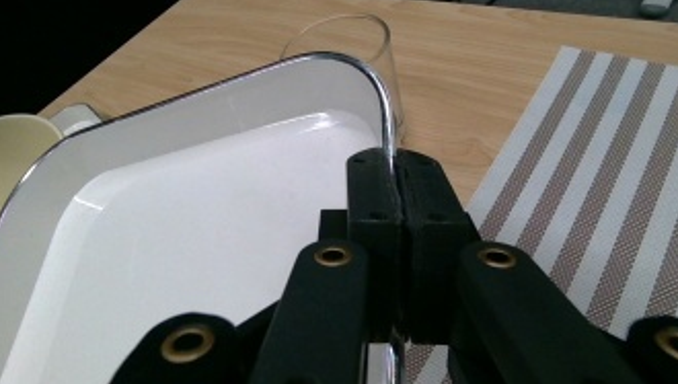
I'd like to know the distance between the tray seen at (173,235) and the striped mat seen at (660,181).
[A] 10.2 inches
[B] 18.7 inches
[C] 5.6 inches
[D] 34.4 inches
A
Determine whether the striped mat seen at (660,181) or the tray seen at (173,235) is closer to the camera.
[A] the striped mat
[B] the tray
B
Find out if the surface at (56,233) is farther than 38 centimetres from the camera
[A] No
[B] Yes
A
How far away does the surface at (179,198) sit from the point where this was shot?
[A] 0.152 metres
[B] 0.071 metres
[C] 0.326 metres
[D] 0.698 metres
A
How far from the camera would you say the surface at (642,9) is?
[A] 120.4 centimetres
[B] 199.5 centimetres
A
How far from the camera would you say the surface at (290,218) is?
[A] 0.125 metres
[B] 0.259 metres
A
